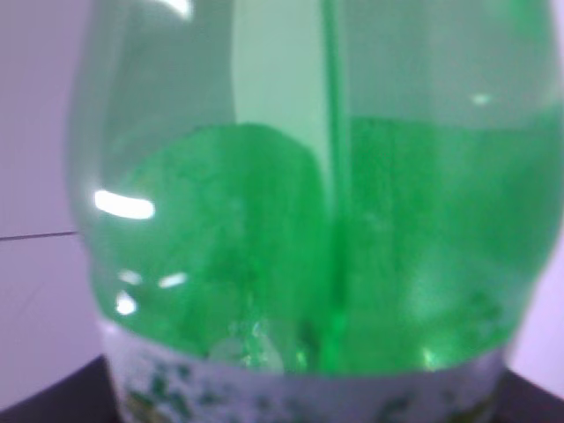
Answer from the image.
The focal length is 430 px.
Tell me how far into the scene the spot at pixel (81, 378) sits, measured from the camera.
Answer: 0.074 m
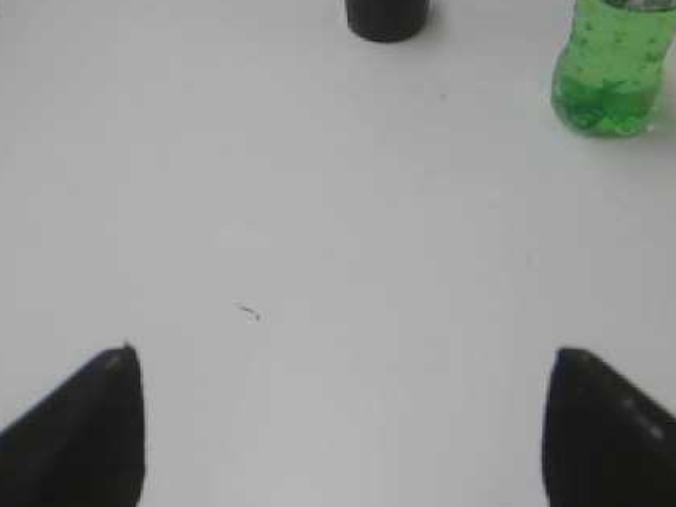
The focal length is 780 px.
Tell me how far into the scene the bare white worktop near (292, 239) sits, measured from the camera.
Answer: 0.403 m
